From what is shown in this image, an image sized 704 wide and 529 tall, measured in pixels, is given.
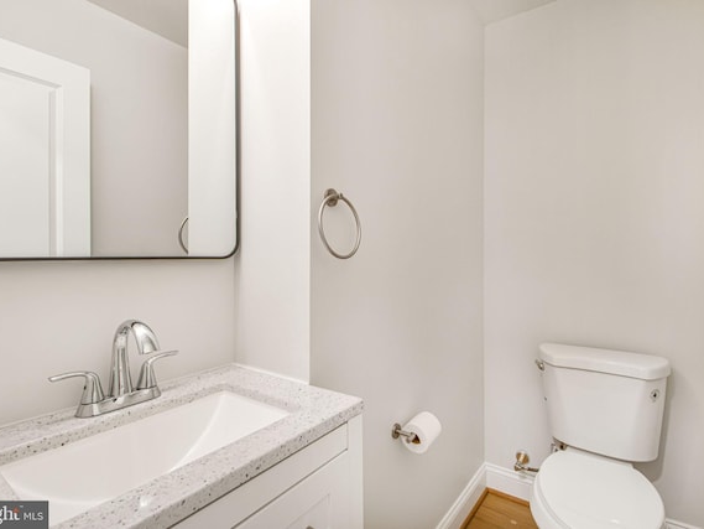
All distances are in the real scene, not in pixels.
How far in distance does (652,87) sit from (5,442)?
2.31m

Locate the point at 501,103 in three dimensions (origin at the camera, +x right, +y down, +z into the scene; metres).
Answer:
(0.77, -0.82, 1.93)

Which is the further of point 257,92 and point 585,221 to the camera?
point 585,221

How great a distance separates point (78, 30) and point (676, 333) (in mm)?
2168

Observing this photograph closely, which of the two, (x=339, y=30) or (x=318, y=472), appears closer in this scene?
(x=318, y=472)

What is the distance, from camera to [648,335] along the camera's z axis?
5.19 feet

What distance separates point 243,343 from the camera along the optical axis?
1078 millimetres

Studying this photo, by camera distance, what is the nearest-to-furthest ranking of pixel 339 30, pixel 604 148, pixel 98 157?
pixel 98 157 → pixel 339 30 → pixel 604 148

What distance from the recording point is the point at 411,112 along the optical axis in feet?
4.39

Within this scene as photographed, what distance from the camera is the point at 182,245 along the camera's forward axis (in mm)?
971

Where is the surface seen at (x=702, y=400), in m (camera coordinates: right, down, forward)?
(1.38, 0.54, 1.48)

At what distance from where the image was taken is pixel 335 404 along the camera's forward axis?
79 cm

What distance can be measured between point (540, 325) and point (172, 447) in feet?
5.37

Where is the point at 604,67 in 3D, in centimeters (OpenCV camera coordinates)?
(112, -87, 168)

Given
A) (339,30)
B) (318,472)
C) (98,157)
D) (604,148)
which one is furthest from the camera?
(604,148)

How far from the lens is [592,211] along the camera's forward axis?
5.58ft

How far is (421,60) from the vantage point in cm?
139

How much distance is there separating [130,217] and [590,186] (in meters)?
1.80

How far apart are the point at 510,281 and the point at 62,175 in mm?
1807

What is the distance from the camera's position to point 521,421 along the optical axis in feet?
6.15

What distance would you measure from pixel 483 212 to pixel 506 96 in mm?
592

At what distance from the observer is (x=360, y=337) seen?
3.60 ft
